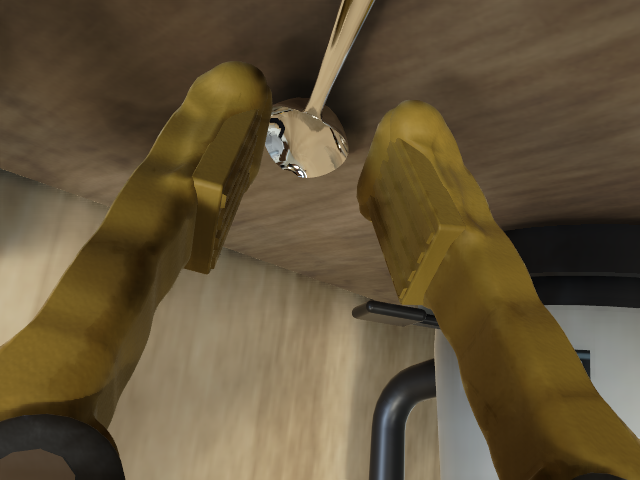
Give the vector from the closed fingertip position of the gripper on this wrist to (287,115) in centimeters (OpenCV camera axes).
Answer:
(-0.9, -1.6, 4.6)

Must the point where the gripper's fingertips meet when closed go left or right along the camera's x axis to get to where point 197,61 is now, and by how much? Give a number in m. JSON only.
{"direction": "left", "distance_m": 0.033}

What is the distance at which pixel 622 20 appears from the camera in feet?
0.412

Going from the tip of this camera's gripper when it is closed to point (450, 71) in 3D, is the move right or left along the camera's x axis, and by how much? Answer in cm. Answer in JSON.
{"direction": "right", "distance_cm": 3.5}

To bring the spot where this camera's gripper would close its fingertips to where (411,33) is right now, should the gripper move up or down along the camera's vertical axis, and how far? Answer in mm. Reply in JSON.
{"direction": "up", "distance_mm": 26}

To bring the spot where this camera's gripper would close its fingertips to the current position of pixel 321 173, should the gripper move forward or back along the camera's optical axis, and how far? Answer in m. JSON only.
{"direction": "forward", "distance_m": 0.060}

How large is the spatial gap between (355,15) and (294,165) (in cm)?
8.3

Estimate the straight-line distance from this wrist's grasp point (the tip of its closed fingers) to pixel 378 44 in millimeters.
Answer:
31

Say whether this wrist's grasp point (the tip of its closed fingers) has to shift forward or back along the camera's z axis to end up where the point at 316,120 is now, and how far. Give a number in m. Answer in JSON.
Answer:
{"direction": "forward", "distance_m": 0.045}

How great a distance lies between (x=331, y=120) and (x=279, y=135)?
0.034 meters

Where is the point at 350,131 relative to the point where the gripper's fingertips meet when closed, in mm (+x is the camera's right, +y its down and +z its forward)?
(11, -12, 54)

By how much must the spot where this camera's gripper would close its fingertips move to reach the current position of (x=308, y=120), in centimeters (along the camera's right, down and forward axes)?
(-0.3, -1.4, 4.7)

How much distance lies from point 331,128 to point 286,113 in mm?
15

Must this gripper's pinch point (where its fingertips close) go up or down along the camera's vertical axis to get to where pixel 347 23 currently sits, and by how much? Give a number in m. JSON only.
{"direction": "up", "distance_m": 0.023}

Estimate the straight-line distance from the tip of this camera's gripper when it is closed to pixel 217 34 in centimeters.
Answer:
4.1

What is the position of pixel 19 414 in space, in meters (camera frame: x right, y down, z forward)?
(-0.032, 0.019, 0.062)

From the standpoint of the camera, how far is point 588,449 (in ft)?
0.247

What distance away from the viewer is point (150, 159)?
9.9 cm

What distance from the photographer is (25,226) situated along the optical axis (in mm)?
278

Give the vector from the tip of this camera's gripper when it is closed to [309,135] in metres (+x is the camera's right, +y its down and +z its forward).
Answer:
(-0.003, -0.011, 0.054)
